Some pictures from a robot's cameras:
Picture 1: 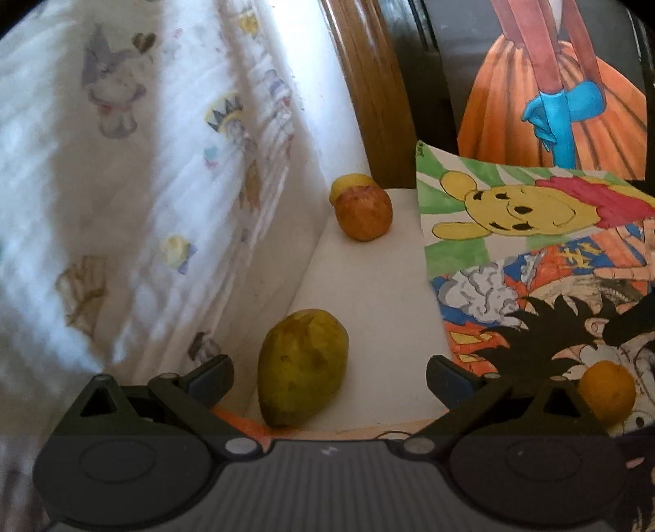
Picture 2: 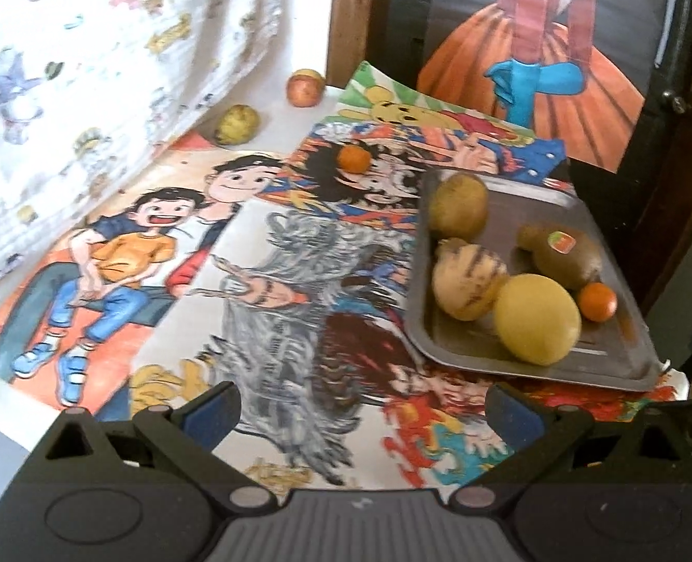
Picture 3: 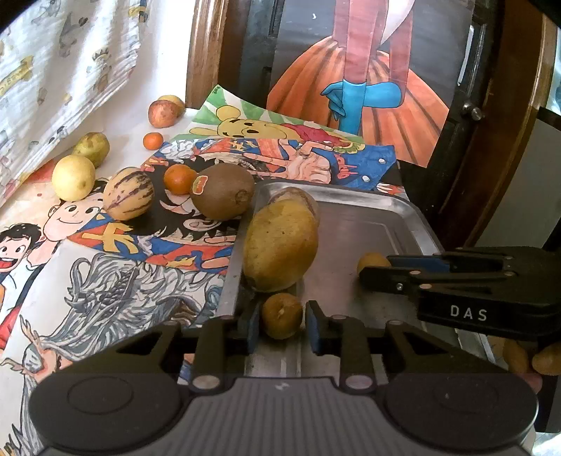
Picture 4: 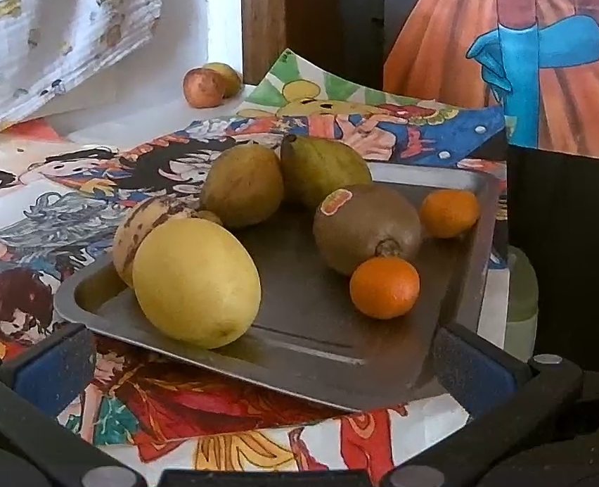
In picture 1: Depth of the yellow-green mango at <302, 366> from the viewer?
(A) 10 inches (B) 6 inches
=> (B)
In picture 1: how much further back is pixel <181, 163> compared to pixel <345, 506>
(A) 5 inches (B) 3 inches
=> (B)
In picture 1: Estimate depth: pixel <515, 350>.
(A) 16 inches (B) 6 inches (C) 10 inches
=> (B)
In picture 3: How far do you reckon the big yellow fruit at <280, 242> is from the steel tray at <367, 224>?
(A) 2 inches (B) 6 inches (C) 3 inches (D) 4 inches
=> (B)
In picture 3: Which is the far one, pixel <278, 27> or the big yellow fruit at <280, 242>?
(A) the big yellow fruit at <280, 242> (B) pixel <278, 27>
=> (B)
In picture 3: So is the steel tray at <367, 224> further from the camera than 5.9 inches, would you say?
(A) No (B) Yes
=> (B)
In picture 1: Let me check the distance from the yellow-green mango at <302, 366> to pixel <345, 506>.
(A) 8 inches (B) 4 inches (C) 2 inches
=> (B)
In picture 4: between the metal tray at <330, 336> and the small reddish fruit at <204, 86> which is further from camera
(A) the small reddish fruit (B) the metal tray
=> (A)
